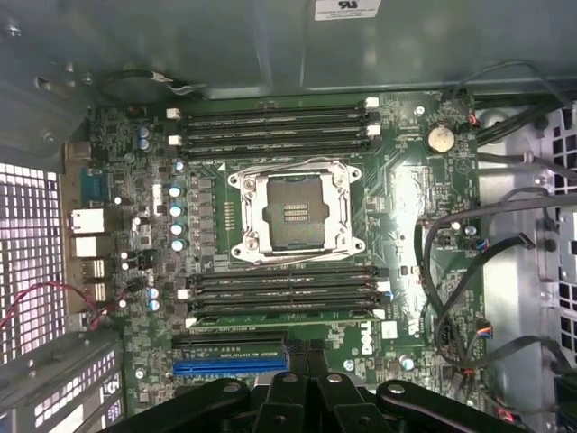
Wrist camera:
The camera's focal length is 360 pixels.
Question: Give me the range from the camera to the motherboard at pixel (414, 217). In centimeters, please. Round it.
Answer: Close to 27 centimeters.

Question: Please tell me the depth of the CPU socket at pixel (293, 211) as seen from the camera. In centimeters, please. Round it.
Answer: 27 centimeters or so.

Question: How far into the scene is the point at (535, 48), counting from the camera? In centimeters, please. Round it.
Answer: It's roughly 21 centimeters from the lens.

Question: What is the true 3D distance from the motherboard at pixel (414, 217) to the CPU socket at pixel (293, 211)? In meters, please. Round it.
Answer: 0.09 meters

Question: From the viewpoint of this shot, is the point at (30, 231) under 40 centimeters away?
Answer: Yes

